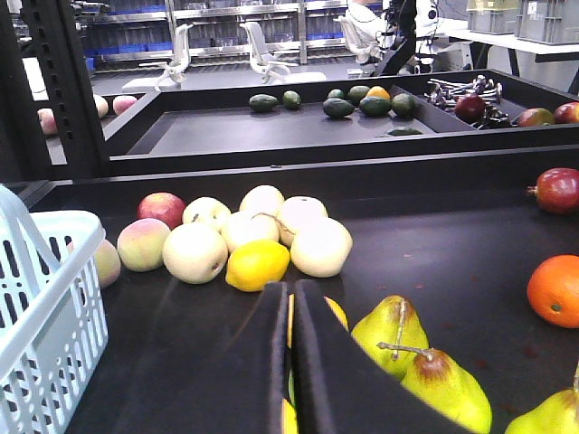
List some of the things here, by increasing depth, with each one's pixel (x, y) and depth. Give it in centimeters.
green pear: [432, 376]; 34.8 cm
white plastic basket: [53, 331]; 38.7 cm
green pear: [394, 319]; 41.6 cm
orange fruit: [553, 288]; 48.0 cm
yellow lemon: [251, 266]; 57.2 cm
pink peach: [139, 245]; 63.5 cm
red apple: [168, 208]; 72.6 cm
red apple: [568, 112]; 103.4 cm
green avocado: [373, 106]; 136.5 cm
green avocado: [335, 108]; 136.5 cm
orange fruit: [377, 91]; 142.0 cm
green avocado: [260, 103]; 149.3 cm
green avocado: [356, 93]; 149.4 cm
green avocado: [291, 99]; 150.9 cm

